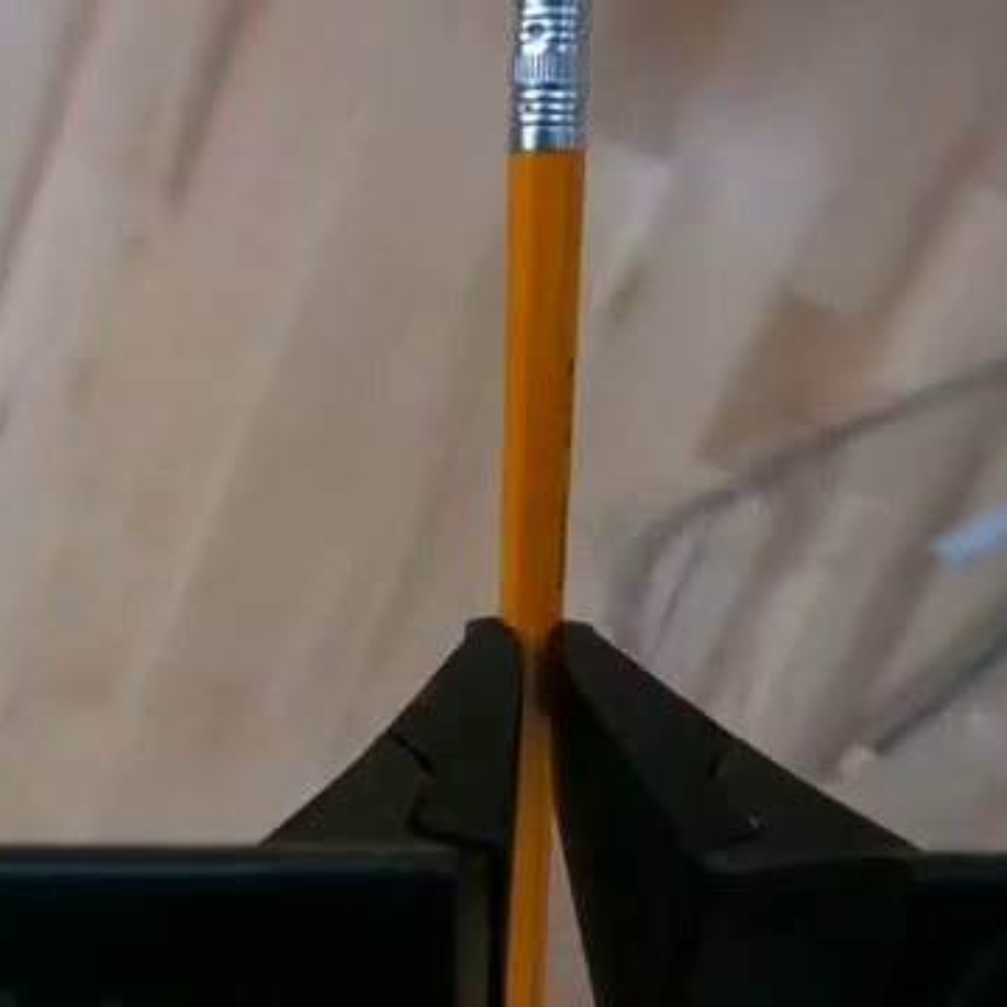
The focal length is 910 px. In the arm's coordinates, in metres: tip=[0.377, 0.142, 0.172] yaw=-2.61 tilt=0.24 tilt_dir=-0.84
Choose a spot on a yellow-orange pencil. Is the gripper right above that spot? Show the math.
Yellow-orange pencil: at (538, 393)
Going straight down, the gripper lands at: (528, 508)
Offset right in the picture ≈ -0.002 m
Offset up in the picture ≈ 0.032 m
Picture right, in the arm's axes = (cos(yaw), sin(yaw)) = (cos(-2.61), sin(-2.61)) = (-0.862, -0.507)
Picture up, in the arm's axes = (-sin(yaw), cos(yaw)) = (0.507, -0.862)
Move = offset right × picture right + offset up × picture up = -0.002 × (-0.862, -0.507) + 0.032 × (0.507, -0.862) = (0.018, -0.027) m
Goal = tip + move = (0.377, 0.142) + (0.018, -0.027) = (0.395, 0.115) m
Distance to move = √(0.018² + (-0.027)²) = 0.032 m
Lined up (within 0.02 m)? 0.032 ≥ 0.02, so no
